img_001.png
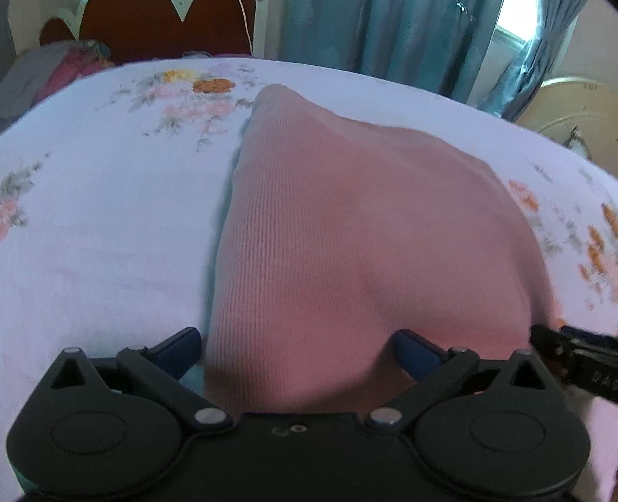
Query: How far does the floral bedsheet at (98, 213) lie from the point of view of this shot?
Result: 18.0cm.
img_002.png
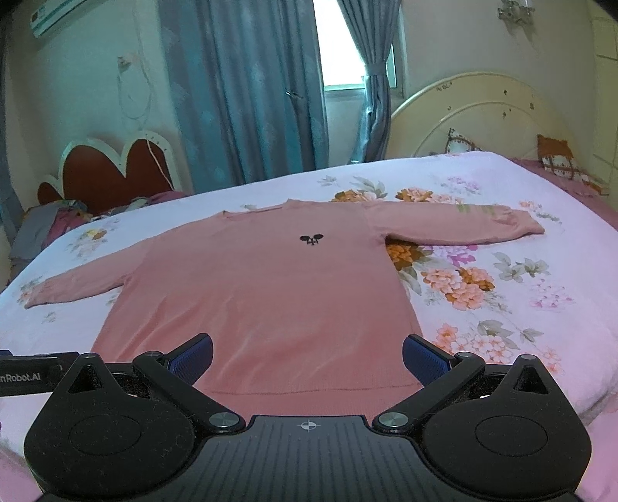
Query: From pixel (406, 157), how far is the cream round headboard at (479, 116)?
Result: 59.2cm.
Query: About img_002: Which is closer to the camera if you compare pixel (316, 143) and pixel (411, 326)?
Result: Pixel (411, 326).
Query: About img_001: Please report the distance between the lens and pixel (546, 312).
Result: 16.6cm.
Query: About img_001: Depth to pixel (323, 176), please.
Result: 16.4cm.
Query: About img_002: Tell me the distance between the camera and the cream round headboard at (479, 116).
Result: 139.1cm.
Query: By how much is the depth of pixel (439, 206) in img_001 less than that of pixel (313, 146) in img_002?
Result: 131.9cm.
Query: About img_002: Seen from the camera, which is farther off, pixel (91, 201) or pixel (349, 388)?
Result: Pixel (91, 201).
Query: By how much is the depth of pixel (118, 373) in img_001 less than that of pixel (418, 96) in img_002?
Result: 129.7cm.
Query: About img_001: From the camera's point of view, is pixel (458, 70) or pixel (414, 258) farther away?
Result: Pixel (458, 70).
